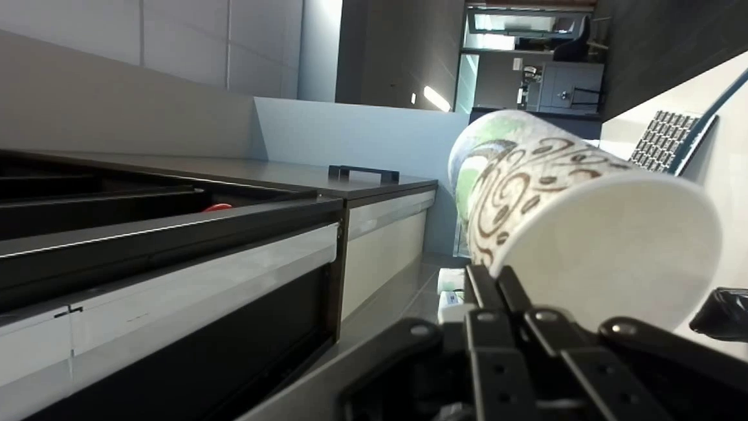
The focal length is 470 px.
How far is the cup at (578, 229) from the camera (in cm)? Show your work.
True size ≈ 9.9 cm
Opposite edges: (472, 184), (709, 284)
Size in the image = √((709 - 472)² + (284 - 184)²) = 257 px
Depth = focal length × true size / size in the image = 470 × 9.9 / 257 = 18.1 cm
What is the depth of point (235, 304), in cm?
68.2
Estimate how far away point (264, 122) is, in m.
2.46
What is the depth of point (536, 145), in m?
0.19
